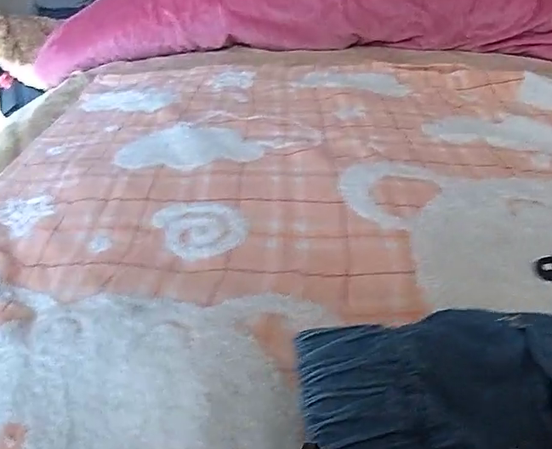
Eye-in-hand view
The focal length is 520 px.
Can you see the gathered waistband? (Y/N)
Y
